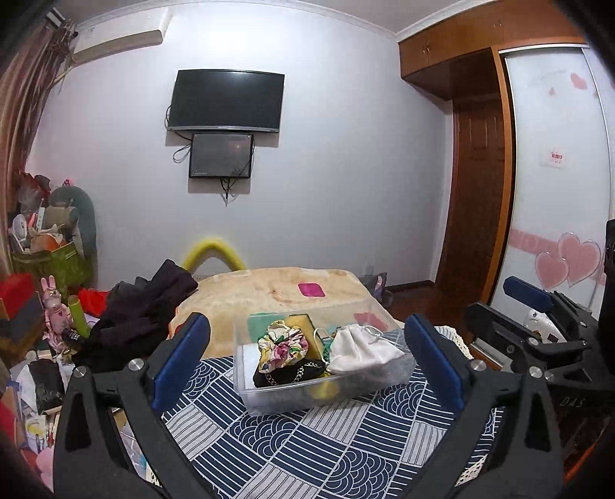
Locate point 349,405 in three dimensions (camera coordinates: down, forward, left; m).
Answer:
(0.226, 0.280, -0.060)

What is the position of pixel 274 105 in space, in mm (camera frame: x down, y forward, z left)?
(-927, 1324, 219)

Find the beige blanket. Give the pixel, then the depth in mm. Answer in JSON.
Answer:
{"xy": [269, 288], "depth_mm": 821}

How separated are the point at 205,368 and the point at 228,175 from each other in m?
1.254

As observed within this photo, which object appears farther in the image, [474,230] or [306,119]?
[474,230]

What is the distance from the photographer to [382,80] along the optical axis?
61.47 inches

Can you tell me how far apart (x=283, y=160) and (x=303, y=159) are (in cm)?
14.2

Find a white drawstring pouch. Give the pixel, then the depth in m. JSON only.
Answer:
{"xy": [363, 351], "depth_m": 0.289}

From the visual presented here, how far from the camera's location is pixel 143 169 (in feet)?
3.947

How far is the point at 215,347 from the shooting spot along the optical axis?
21.02 inches

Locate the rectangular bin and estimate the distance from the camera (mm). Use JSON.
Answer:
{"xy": [326, 387], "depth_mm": 264}

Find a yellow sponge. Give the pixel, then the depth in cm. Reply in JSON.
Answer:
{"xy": [303, 322], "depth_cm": 31.2}

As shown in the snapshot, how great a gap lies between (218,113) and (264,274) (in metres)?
1.063

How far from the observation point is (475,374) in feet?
0.201

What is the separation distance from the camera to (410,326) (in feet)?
0.361

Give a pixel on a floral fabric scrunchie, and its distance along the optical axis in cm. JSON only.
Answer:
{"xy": [282, 343], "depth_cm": 26.1}

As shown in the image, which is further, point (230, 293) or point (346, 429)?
point (230, 293)

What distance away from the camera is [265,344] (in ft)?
0.895

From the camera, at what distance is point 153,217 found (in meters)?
1.313

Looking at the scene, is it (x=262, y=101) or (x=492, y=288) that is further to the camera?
(x=262, y=101)

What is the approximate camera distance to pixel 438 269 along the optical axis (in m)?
2.227

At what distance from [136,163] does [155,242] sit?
554 millimetres
